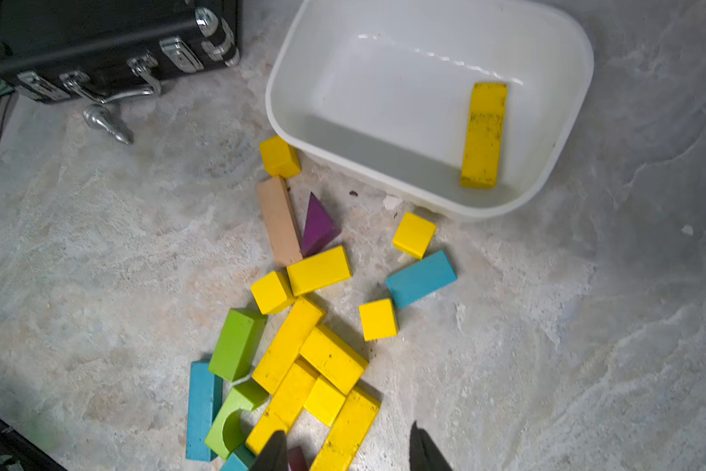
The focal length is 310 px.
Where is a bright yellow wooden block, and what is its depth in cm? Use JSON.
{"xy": [487, 94], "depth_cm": 28.9}
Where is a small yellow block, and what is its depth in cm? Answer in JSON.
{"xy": [277, 153], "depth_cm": 31.1}
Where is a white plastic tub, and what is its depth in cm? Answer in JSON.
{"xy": [378, 69], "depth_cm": 32.6}
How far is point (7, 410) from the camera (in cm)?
37.7
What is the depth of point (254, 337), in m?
0.311
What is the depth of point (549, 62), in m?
0.258
